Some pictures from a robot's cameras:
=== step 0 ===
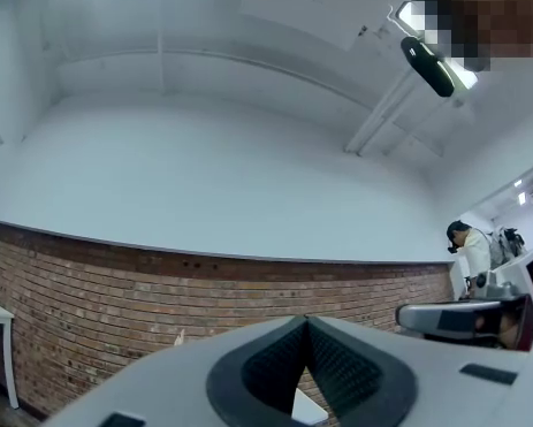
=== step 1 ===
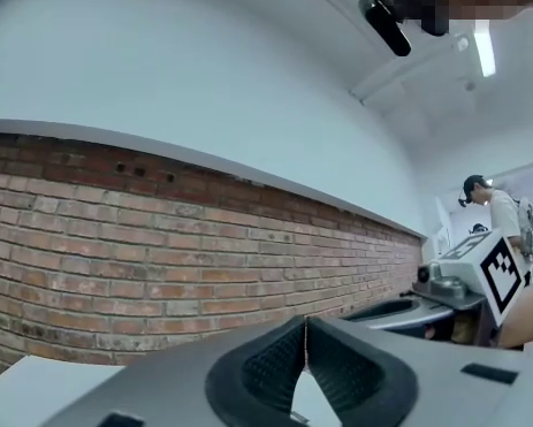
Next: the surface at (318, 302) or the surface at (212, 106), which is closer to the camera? surface at (212, 106)
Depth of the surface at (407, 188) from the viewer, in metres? 1.8
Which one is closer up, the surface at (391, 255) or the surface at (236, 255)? surface at (236, 255)
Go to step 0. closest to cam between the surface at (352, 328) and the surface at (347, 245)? surface at (352, 328)
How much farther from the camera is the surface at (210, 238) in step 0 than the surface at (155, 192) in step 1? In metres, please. 0.5
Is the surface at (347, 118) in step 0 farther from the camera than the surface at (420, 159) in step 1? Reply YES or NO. NO.
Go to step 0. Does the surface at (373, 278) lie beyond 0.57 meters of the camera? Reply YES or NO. YES.
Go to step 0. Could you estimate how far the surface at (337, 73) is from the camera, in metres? 1.6
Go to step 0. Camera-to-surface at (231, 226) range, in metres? 1.2
